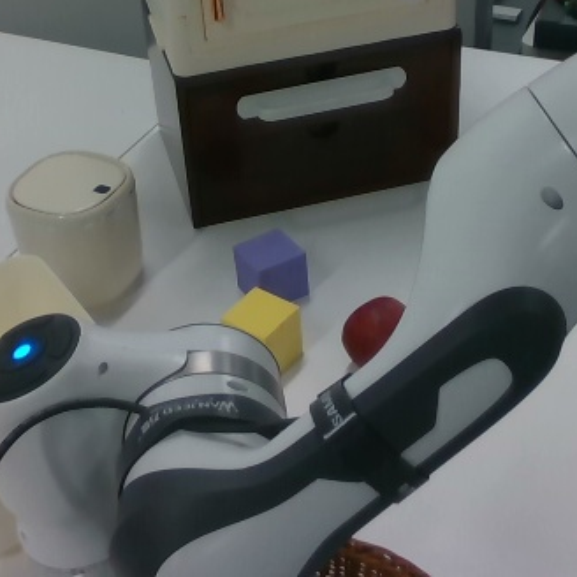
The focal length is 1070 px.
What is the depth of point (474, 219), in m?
0.522
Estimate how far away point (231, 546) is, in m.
0.510
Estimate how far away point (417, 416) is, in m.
0.504
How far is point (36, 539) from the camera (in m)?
0.626
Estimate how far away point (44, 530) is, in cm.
61.6
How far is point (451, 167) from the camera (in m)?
0.552
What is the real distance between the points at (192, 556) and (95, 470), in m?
0.106
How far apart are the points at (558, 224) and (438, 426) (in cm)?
11.2
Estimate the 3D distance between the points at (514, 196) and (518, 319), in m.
0.059
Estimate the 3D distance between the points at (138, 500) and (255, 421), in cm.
7.6
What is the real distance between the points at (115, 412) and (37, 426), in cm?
4.6
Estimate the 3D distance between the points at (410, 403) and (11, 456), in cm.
22.5
